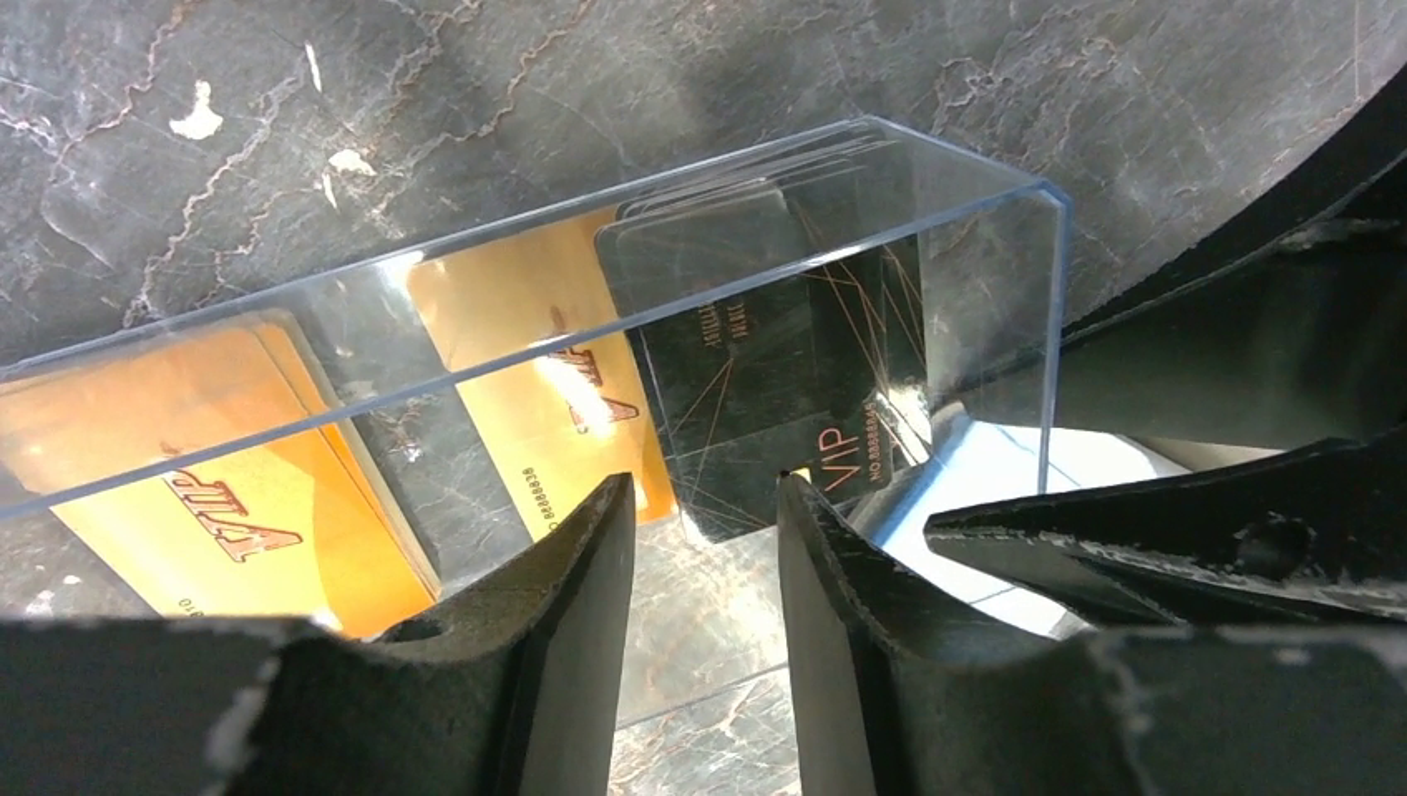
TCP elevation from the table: 1.7 inches
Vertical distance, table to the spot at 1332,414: 3.1 inches
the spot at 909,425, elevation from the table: 1.0 inches
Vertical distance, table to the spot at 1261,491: 4.1 inches
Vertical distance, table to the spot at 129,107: 0.0 inches
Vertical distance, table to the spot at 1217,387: 2.6 inches
